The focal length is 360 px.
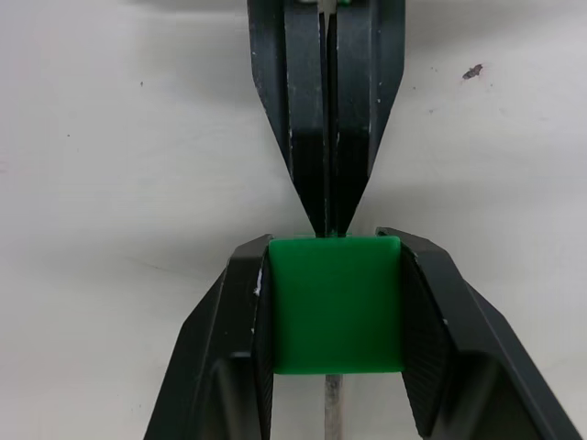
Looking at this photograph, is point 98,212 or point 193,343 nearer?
point 193,343

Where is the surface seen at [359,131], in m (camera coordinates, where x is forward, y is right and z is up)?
(0.079, 0.015, 0.019)

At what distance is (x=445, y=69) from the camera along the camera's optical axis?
0.347 feet

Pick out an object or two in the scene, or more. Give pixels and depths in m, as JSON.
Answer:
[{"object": "dark green cube", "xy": [334, 307], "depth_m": 0.076}]

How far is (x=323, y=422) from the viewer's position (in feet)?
0.282

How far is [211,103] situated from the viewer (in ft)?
0.343

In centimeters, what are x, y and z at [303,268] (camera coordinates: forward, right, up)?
(7.8, 0.2, -1.1)

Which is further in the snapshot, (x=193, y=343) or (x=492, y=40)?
(x=492, y=40)

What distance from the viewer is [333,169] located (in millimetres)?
85

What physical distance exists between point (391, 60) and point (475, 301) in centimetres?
5.1

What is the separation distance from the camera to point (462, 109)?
0.105m

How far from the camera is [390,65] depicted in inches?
2.97

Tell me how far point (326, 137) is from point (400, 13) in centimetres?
3.0

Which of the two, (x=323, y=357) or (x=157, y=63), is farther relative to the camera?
(x=157, y=63)

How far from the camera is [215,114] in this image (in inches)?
4.11

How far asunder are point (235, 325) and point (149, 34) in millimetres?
92

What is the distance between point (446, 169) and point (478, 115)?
0.020 m

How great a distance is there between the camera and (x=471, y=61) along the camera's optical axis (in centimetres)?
10.6
